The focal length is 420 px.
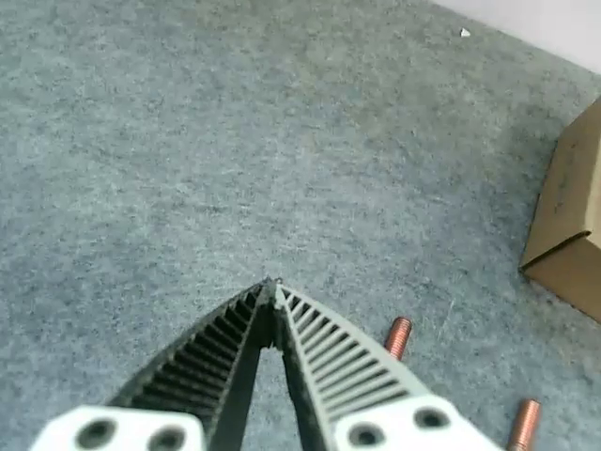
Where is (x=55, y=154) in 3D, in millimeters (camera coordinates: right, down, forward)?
(-133, -38, 231)

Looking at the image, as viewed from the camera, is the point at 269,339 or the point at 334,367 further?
the point at 269,339

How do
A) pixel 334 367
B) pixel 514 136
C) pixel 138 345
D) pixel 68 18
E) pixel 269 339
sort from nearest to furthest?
pixel 334 367
pixel 269 339
pixel 138 345
pixel 68 18
pixel 514 136

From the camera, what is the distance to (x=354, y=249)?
0.796 feet

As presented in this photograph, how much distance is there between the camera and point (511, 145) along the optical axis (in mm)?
324

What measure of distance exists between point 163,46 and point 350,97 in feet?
0.442

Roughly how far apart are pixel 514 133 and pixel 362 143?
0.133 metres

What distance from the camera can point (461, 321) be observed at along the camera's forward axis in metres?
0.235

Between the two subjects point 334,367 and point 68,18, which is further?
point 68,18

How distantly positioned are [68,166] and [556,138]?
0.352 m

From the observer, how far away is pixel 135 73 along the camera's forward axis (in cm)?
27.3

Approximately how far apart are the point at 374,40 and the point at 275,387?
11.23 inches

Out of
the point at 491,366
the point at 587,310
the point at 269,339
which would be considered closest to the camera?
the point at 269,339

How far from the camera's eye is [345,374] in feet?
0.295

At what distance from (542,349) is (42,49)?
1.147 ft

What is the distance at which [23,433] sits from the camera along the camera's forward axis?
0.542 feet

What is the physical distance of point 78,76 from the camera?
0.861 feet

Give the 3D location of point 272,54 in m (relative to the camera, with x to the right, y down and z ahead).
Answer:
(-0.021, -0.125, 0.313)

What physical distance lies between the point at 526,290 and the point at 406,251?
0.254ft

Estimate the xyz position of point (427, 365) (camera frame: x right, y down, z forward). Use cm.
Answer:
(6.5, 7.2, 21.8)

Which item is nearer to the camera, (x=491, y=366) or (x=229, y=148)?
(x=491, y=366)

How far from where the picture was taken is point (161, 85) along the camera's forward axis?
0.274 m

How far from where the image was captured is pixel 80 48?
274mm
